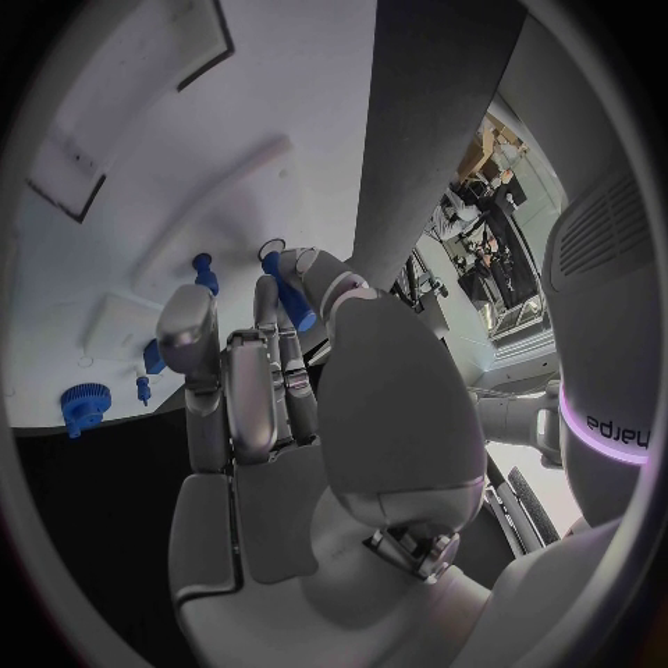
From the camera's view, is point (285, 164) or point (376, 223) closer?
point (285, 164)

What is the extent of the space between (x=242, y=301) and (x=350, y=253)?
13.6 centimetres

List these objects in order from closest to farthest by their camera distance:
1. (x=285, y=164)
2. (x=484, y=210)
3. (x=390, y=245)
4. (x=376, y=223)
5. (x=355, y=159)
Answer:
(x=285, y=164) < (x=355, y=159) < (x=376, y=223) < (x=390, y=245) < (x=484, y=210)

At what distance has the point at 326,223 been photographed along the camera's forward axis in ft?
0.480

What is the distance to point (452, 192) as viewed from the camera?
182.0cm

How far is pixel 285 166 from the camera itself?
0.082 meters

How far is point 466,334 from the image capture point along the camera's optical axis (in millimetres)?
2684

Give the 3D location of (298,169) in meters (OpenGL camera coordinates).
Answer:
(-0.018, 0.074, -0.088)

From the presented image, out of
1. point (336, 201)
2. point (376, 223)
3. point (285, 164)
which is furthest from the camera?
point (376, 223)

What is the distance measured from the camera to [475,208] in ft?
5.795

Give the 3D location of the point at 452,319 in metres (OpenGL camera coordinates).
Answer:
(2.062, 0.192, -2.730)

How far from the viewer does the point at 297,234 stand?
0.133m

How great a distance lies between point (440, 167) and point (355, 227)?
124mm

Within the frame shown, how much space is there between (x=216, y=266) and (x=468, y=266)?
11.375 ft

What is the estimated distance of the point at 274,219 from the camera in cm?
10.7

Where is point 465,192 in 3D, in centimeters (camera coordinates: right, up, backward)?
(176.4, 147.1, -178.9)

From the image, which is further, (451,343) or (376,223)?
(451,343)

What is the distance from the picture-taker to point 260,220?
10.0 cm

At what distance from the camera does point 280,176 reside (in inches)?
3.32

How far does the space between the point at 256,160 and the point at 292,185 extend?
28mm

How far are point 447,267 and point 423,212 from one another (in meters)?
3.167

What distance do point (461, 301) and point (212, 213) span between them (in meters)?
3.489
